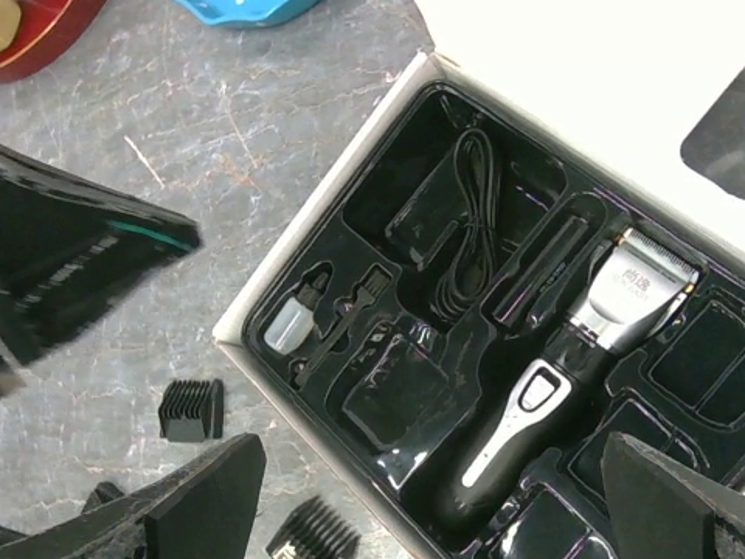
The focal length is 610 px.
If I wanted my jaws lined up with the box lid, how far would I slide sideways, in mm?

Right 91 mm

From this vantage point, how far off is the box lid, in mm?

293 mm

